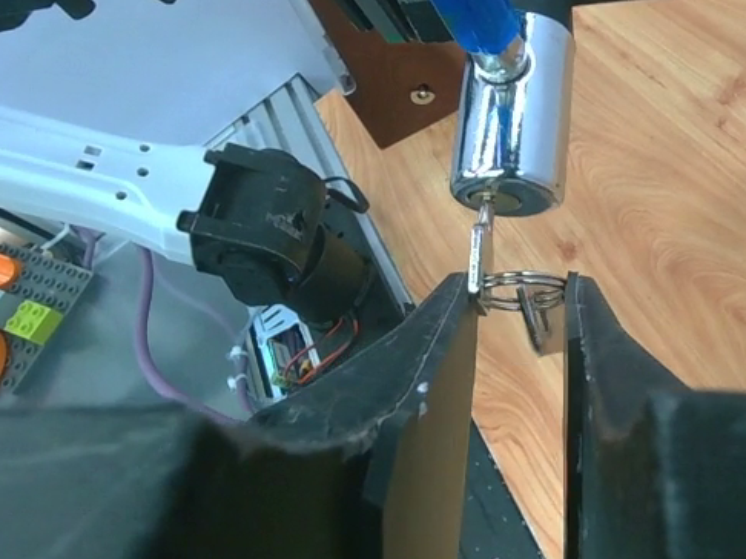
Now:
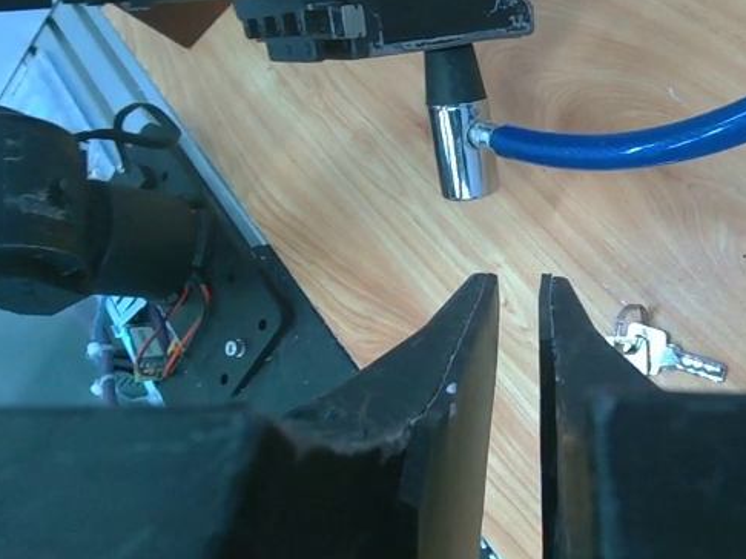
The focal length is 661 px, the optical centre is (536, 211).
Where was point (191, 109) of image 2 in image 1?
[372, 193]
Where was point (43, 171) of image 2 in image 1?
[296, 202]
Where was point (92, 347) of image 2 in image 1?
[235, 350]
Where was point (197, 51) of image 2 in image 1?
[388, 153]
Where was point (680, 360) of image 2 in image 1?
hidden
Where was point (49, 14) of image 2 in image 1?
[268, 96]
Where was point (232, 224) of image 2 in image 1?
[386, 281]
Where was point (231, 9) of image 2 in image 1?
[425, 131]
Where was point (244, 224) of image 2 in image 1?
[395, 284]
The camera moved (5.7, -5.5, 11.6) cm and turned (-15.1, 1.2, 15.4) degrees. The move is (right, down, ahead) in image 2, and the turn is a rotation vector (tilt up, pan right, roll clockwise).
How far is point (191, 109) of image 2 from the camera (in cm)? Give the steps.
In image 1: (372, 193)
Lens distortion: small
Corrected for the turn = (372, 193) rotated by (15.1, -1.2, -15.4) degrees = (329, 64)
Shift in x = 329 - 191 = 138 px
Pixels from centre = 329 - 536 = -207 px
Depth = (focal length * move right - pixels from centre * move ahead) / shift = (661 * 5.7 - (-207) * 11.6) / 138 = (3767.7 - (-2401.2)) / 138 = 6168.9 / 138 = 44.7 cm
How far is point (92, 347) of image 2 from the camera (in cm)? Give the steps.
In image 1: (235, 350)
Lens distortion: small
Corrected for the turn = (235, 350) rotated by (15.1, -1.2, -15.4) degrees = (253, 251)
Shift in x = 253 - 92 = 161 px
Pixels from centre = 253 - 536 = -283 px
Depth = (focal length * move right - pixels from centre * move ahead) / shift = (661 * 5.7 - (-283) * 11.6) / 161 = (3767.7 - (-3282.8)) / 161 = 7050.5 / 161 = 43.8 cm
